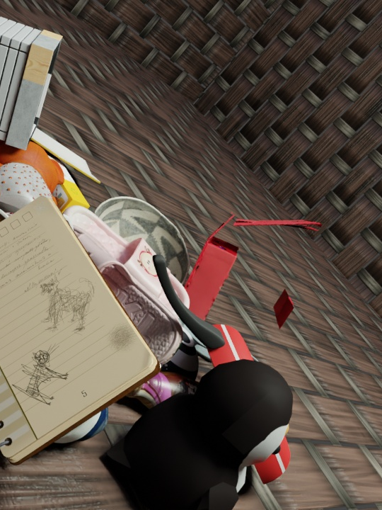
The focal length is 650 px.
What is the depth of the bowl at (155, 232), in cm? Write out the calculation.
Edges: (100, 203), (189, 271)
True size across the view ≈ 17.6 cm
Size in pixels = √((189 − 100)² + (271 − 203)²) = 112 px
Depth = focal length × true size ÷ size in pixels = 650 × 17.6 ÷ 112 = 102.1 cm
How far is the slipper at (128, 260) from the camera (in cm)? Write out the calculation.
Edges: (63, 216), (189, 300)
True size across the view ≈ 21.2 cm
Size in pixels = √((189 − 63)² + (300 − 216)²) = 151 px
Depth = focal length × true size ÷ size in pixels = 650 × 21.2 ÷ 151 = 91.3 cm
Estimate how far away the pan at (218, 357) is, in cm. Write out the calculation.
Edges: (162, 255), (276, 479)
True size across the view ≈ 31.1 cm
Size in pixels = √((276 − 162)² + (479 − 255)²) = 251 px
Depth = focal length × true size ÷ size in pixels = 650 × 31.1 ÷ 251 = 80.5 cm
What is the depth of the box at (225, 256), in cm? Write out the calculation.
Edges: (194, 315), (314, 221)
True size across the view ≈ 25.0 cm
Size in pixels = √((314 − 194)² + (315 − 221)²) = 152 px
Depth = focal length × true size ÷ size in pixels = 650 × 25.0 ÷ 152 = 106.9 cm
